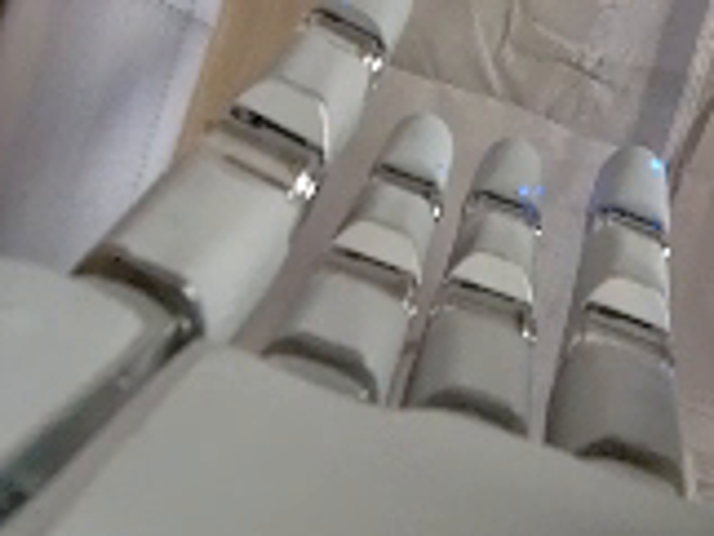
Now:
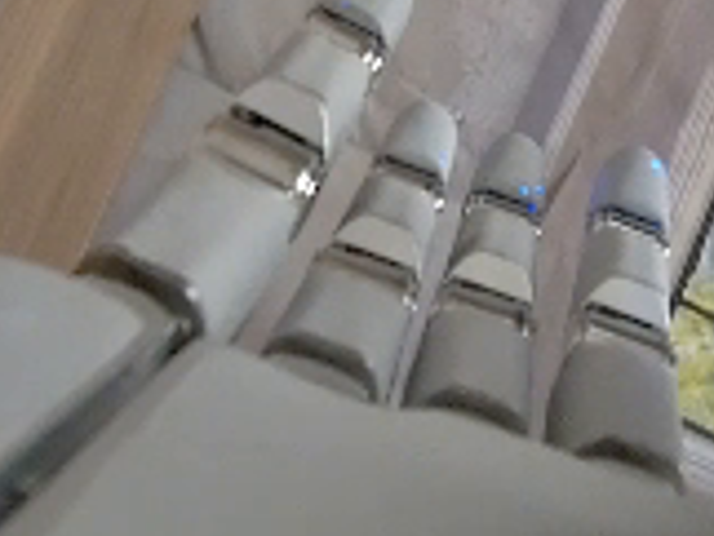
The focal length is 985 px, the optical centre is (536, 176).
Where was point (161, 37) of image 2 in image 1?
[305, 8]
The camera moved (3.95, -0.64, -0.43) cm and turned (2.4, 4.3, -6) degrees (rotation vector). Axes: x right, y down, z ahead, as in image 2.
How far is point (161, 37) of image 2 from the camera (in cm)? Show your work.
In image 1: (305, 8)
Lens distortion: small, but non-square pixels can throw off triangulation
Depth by eye ≈ 45.9 cm
